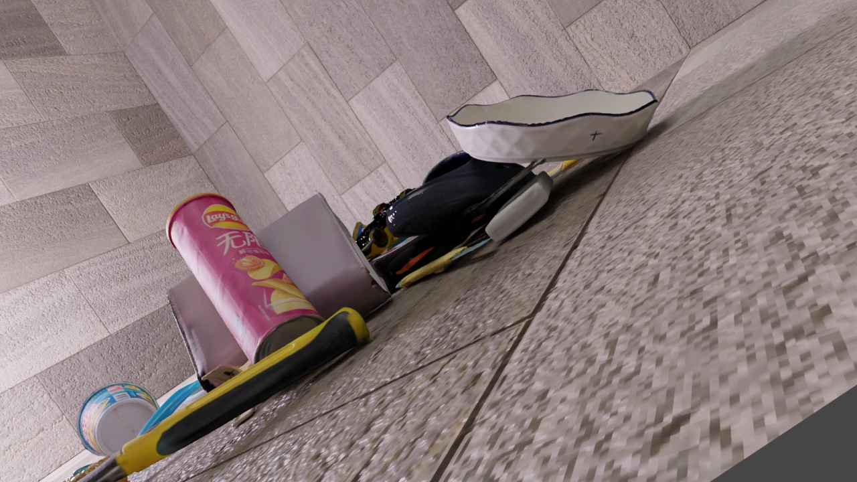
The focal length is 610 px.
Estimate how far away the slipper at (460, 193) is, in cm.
67.0
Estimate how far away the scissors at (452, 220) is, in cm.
59.7
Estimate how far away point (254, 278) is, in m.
0.53
